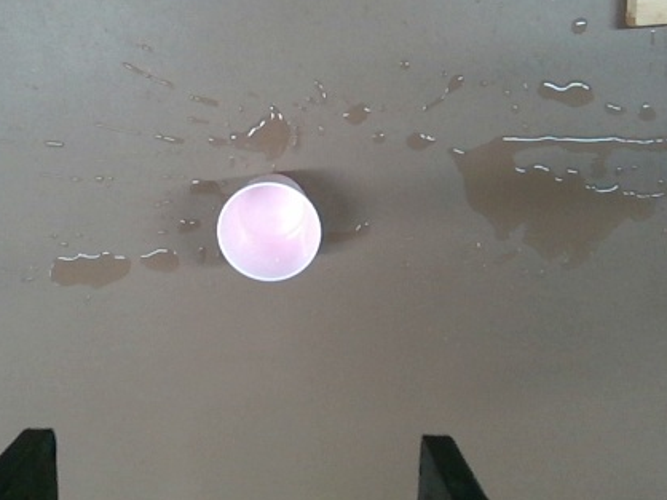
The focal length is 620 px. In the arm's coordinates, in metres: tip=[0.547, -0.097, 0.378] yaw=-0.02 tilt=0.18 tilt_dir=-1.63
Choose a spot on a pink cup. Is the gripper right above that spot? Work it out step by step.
Pink cup: pixel (272, 229)
Going straight down, the gripper lands at: (266, 205)
Error right in the image ≈ 0.003 m
Error up in the image ≈ -0.023 m
Image right, in the arm's axes = (cos(yaw), sin(yaw)) = (cos(-0.02), sin(-0.02)) = (1.000, -0.020)
Image up, in the arm's axes = (-sin(yaw), cos(yaw)) = (0.020, 1.000)
Move = error right × image right + error up × image up = 0.003 × (1.000, -0.020) + (-0.023) × (0.020, 1.000) = (0.003, -0.023) m
Target = tip + move = (0.547, -0.097) + (0.003, -0.023) = (0.550, -0.120) m
Length of the move = √(0.003² + (-0.023)²) = 0.023 m
Lined up (within 0.02 m)? 0.023 ≥ 0.02, so no
